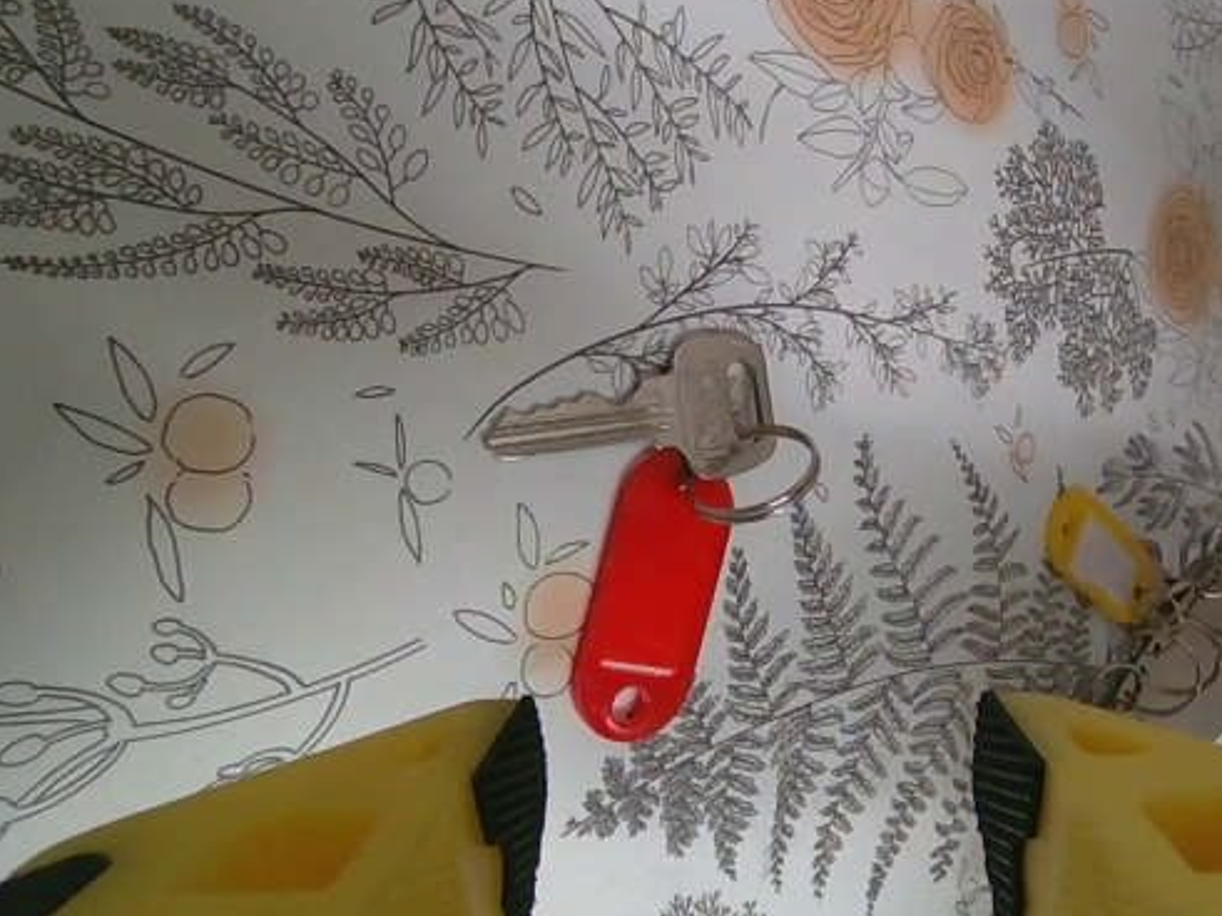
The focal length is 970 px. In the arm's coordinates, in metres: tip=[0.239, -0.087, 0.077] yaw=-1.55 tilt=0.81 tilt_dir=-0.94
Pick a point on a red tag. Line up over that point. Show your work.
Red tag: at (648, 588)
Going straight down, the gripper lands at: (471, 612)
Offset right in the image ≈ 0.029 m
Offset up in the image ≈ -0.001 m
Image right, in the arm's axes = (cos(yaw), sin(yaw)) = (cos(-1.55), sin(-1.55)) = (0.021, -1.000)
Image up, in the arm's axes = (-sin(yaw), cos(yaw)) = (1.000, 0.021)
Move = offset right × image right + offset up × image up = 0.029 × (0.021, -1.000) + (-0.001) × (1.000, 0.021) = (0.000, -0.029) m
Target = tip + move = (0.239, -0.087) + (0.000, -0.029) = (0.239, -0.116) m
Distance to move = √(0.000² + (-0.029)²) = 0.029 m
Lined up before moving (within 0.02 m)? 0.029 ≥ 0.02, so no
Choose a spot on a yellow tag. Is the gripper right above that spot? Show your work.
Yellow tag: at (1101, 546)
Going straight down, the gripper lands at: (471, 612)
Offset right in the image ≈ 0.173 m
Offset up in the image ≈ -0.014 m (measured in the arm's xy plane; from this camera angle, the point appears above the landing spot)
Image right, in the arm's axes = (cos(yaw), sin(yaw)) = (cos(-1.55), sin(-1.55)) = (0.021, -1.000)
Image up, in the arm's axes = (-sin(yaw), cos(yaw)) = (1.000, 0.021)
Move = offset right × image right + offset up × image up = 0.173 × (0.021, -1.000) + (-0.014) × (1.000, 0.021) = (-0.010, -0.173) m
Target = tip + move = (0.239, -0.087) + (-0.010, -0.173) = (0.229, -0.260) m
Distance to move = √((-0.010)² + (-0.173)²) = 0.173 m
Lined up (within 0.02 m)? 0.173 ≥ 0.02, so no
